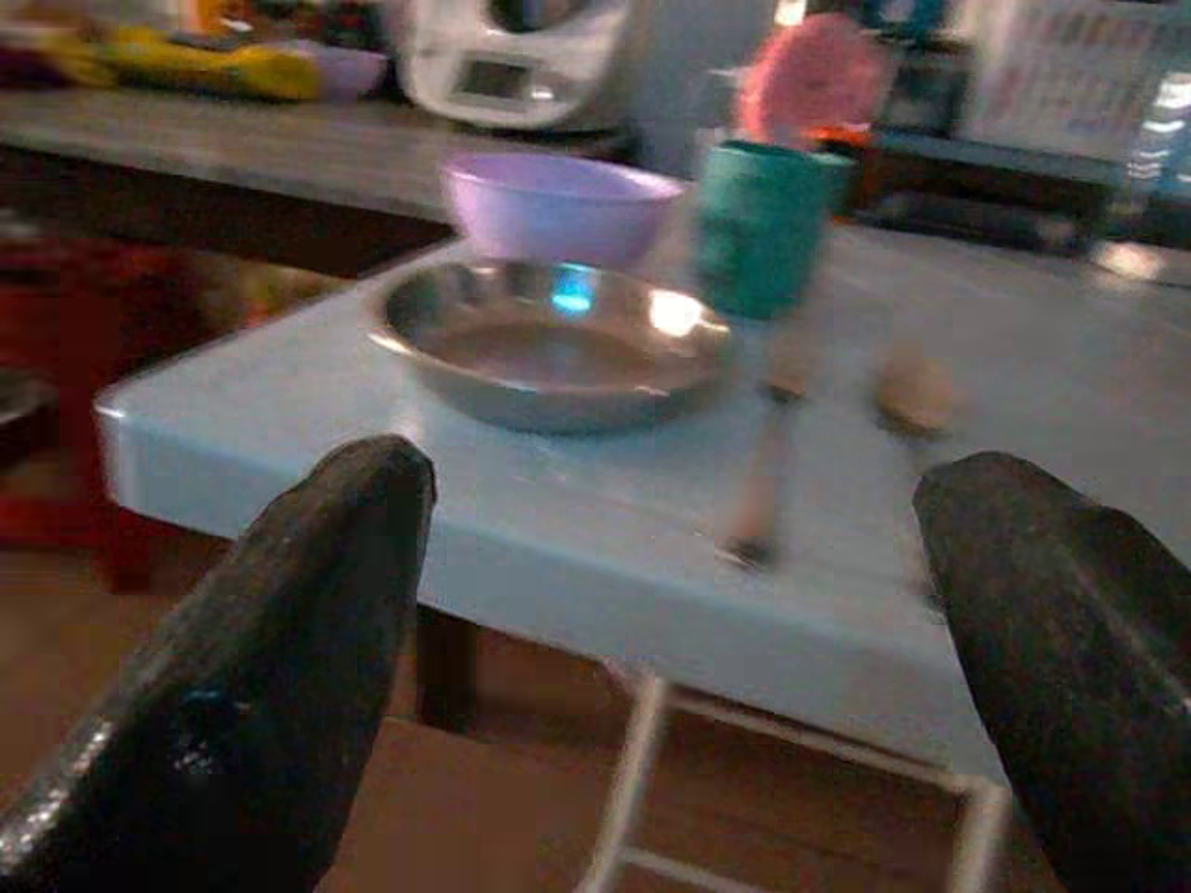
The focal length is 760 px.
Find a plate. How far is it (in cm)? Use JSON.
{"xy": [561, 348], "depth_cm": 37.4}
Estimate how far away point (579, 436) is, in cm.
30.2
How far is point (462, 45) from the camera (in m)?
0.997
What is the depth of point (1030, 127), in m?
0.799
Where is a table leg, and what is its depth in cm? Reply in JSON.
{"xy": [453, 678], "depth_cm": 96.4}
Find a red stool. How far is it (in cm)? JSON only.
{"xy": [93, 307], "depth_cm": 99.9}
